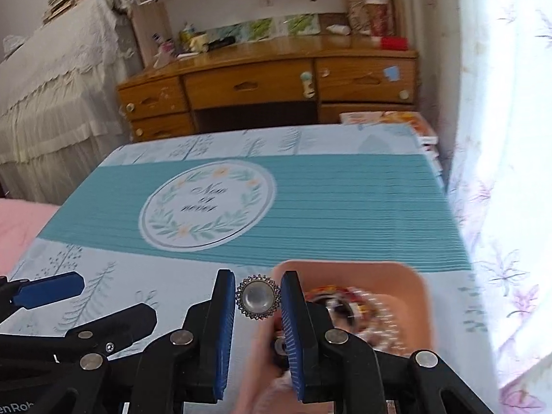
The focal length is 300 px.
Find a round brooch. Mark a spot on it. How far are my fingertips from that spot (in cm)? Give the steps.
Where the fingertips would meet: at (258, 290), depth ~ 12.9 cm
Round brooch: at (257, 294), depth ~ 12.0 cm
Forward = object depth - fingertip depth = 12.0 - 12.9 = -0.9 cm
Right of the fingertips ~ 0.0 cm
Down from the fingertips ~ -0.1 cm
Distance = sqrt(forward**2 + right**2 + down**2) = sqrt((-0.9)**2 + 0.0**2 + (-0.1)**2) = 0.9 cm
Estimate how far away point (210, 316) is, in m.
0.089
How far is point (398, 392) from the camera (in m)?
0.063
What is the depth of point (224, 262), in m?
0.321
